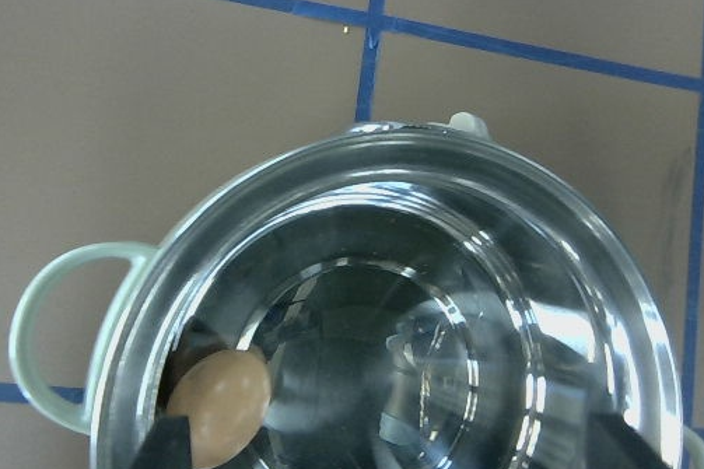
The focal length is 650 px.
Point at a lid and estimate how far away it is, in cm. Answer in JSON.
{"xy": [437, 301], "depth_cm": 35.7}
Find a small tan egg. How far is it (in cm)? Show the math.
Location: (223, 395)
Opposite edges: (203, 359), (244, 447)
Size in the image = √((244 − 203)² + (447 − 359)²) = 97 px
True size ≈ 4.5 cm
Depth = focal length × true size / size in the image = 650 × 4.5 / 97 = 30.2 cm
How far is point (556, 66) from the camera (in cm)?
42.7
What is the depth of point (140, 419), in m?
0.242
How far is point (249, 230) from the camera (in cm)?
25.8
